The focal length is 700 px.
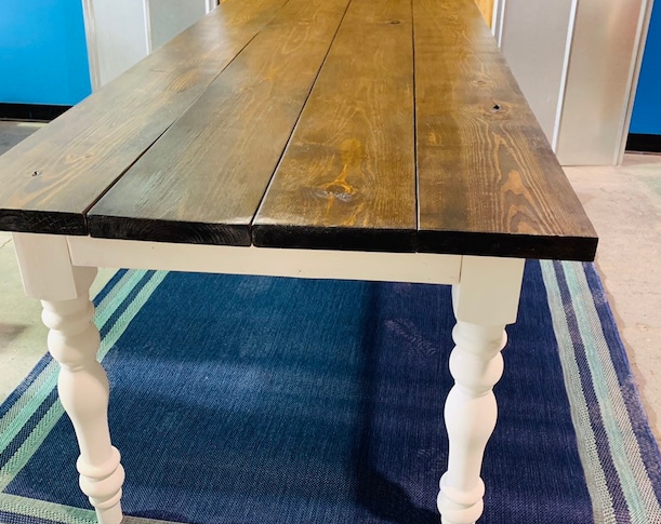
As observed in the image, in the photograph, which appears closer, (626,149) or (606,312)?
(606,312)

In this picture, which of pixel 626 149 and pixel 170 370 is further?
pixel 626 149

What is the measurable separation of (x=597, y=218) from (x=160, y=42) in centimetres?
184

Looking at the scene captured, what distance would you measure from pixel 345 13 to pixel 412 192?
50.5 inches

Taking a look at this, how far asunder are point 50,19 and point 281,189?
2477 mm

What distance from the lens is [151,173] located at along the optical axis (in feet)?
3.11

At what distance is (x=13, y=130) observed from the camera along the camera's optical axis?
9.91 ft

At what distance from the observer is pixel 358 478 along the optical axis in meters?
1.24

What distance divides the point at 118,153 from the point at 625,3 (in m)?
2.21

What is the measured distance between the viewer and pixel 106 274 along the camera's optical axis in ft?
6.39

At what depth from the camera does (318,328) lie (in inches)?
65.9

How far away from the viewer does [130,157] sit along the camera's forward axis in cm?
100

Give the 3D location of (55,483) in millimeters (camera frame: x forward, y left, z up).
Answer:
(1230, 485, -391)

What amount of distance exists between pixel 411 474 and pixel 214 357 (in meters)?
0.54

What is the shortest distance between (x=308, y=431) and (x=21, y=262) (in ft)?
2.16

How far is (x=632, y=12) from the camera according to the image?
2560 mm

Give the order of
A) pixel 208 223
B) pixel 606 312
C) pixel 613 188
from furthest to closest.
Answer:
pixel 613 188 → pixel 606 312 → pixel 208 223

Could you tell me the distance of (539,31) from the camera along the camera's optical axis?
2.62 metres

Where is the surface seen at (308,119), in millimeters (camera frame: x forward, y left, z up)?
(1158, 36, 237)

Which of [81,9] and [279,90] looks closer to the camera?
[279,90]

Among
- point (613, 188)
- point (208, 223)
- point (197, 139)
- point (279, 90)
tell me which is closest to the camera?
point (208, 223)

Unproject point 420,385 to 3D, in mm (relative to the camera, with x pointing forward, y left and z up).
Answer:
(1483, -190, -261)

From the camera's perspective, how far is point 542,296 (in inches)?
72.2
